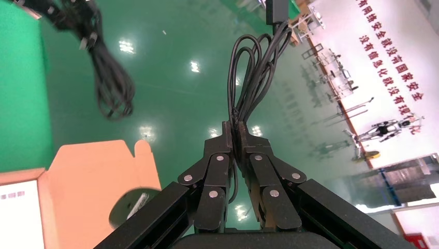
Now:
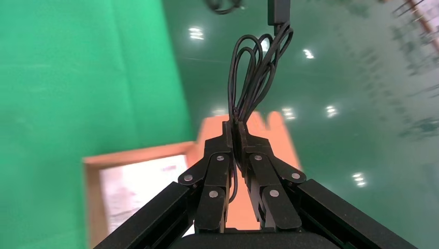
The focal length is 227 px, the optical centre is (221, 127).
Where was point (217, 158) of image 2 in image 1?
on the gripper
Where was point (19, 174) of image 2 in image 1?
out of view
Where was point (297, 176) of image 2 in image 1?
on the gripper
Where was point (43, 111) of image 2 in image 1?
out of view
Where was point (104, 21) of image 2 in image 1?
out of view
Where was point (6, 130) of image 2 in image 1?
out of view
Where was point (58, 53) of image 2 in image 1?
out of view
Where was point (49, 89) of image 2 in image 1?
out of view
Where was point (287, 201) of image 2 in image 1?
on the gripper
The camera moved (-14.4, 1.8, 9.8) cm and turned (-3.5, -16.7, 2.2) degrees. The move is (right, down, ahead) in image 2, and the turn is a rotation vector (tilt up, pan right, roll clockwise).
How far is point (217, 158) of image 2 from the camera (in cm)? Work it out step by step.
Same point in image 1: it moves with the camera, so can't triangulate
Depth by eye ≈ 11.6 cm
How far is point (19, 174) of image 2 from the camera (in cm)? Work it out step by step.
Same point in image 1: out of view, so can't triangulate
Depth by eye ≈ 31.4 cm
